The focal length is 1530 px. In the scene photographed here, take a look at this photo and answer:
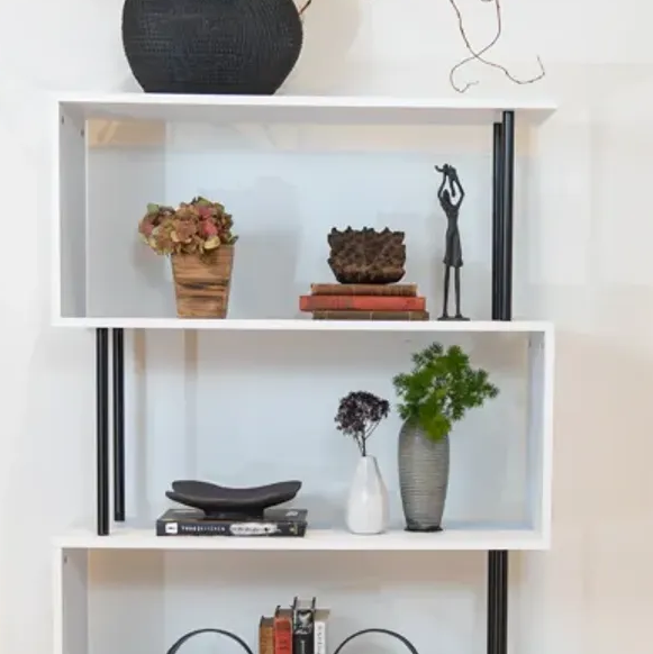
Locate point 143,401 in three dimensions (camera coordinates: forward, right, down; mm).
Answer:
(2552, -305, 125)

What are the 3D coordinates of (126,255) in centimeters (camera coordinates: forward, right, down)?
(257, -33, -12)

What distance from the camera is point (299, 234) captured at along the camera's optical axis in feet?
8.45

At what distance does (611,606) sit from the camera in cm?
256

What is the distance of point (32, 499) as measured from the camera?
2.54 meters

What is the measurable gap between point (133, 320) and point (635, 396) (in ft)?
2.86

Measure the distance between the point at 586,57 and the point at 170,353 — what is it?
84cm

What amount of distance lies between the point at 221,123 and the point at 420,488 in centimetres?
69

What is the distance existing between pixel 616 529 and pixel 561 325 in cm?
36

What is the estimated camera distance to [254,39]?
7.67 ft

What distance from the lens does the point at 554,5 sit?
102 inches

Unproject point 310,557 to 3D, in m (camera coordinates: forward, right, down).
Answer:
(2.55, -0.03, 0.39)

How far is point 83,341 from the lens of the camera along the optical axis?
2562 millimetres

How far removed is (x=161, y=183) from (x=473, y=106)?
57cm

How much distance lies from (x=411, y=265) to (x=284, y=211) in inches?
9.0

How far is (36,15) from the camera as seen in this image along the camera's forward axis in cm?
256

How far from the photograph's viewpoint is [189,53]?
233 centimetres

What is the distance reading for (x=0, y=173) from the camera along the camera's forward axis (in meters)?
2.56
